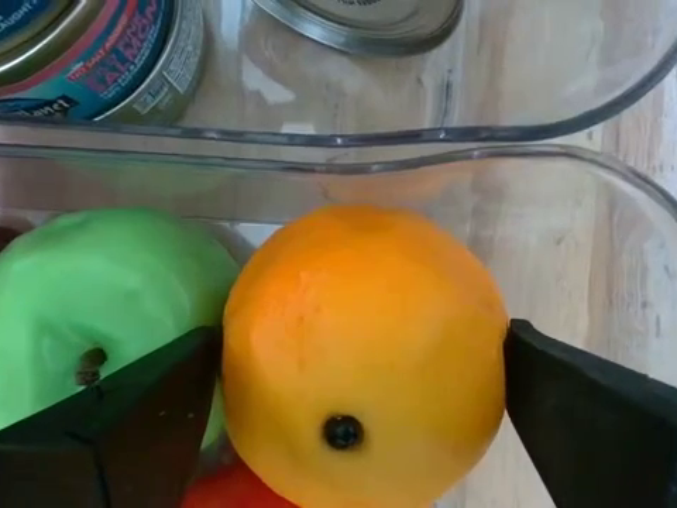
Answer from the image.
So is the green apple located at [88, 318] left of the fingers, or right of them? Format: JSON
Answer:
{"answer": "left"}
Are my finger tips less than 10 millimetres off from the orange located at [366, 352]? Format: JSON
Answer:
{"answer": false}
